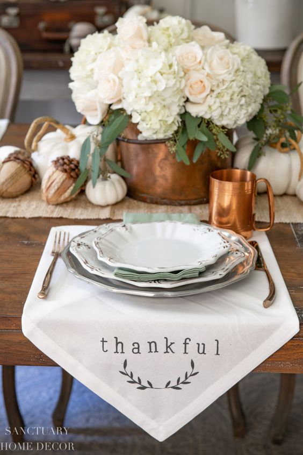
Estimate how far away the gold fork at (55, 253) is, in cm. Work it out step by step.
Edges: (63, 231), (43, 299)
True size parallel to the image plane ≈ 12.4 cm
Apparent size = √((63 - 43)² + (299 - 231)²) = 71 px
Focal length ≈ 980 px
Depth = focal length × true size / apparent size = 980 × 12.4 / 71 = 171.2 cm
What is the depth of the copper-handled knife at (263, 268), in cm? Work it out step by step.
Edges: (255, 240), (270, 306)
True size parallel to the image plane ≈ 11.5 cm
Apparent size = √((270 - 255)² + (306 - 240)²) = 68 px
Depth = focal length × true size / apparent size = 980 × 11.5 / 68 = 165.7 cm
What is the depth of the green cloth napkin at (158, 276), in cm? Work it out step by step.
Edges: (116, 269), (205, 268)
True size parallel to the image plane ≈ 14.2 cm
Apparent size = √((205 - 116)² + (269 - 268)²) = 89 px
Depth = focal length × true size / apparent size = 980 × 14.2 / 89 = 156.4 cm
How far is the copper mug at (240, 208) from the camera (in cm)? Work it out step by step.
Edges: (245, 170), (245, 238)
True size parallel to the image plane ≈ 12.5 cm
Apparent size = 238 - 170 = 68 px
Depth = focal length × true size / apparent size = 980 × 12.5 / 68 = 180.1 cm
